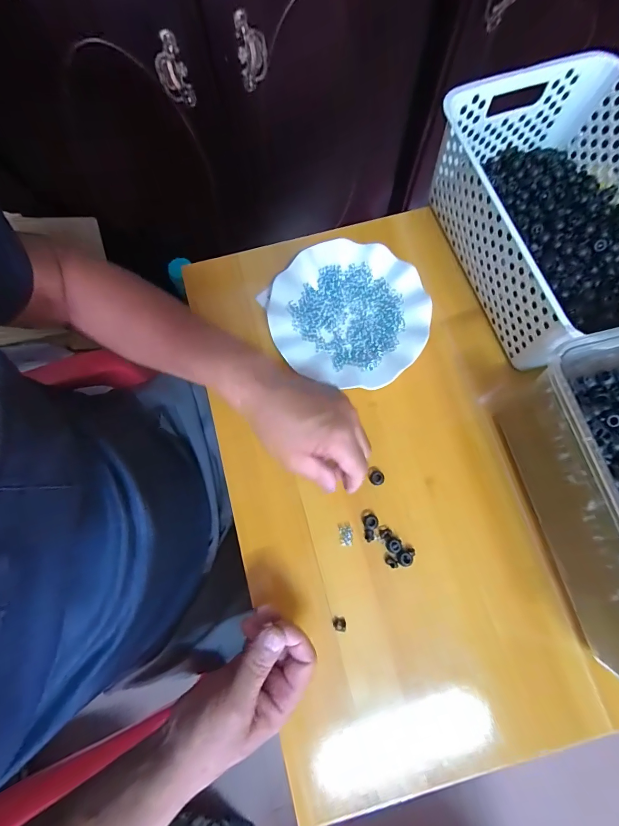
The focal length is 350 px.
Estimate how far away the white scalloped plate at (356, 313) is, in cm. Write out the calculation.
Edge pixels: (258, 299), (431, 299)
Actual size ~ 20.7 cm
Apparent size = 431 - 258 = 173 px
Depth = focal length * actual size / apparent size = 350 * 20.7 / 173 = 41.9 cm
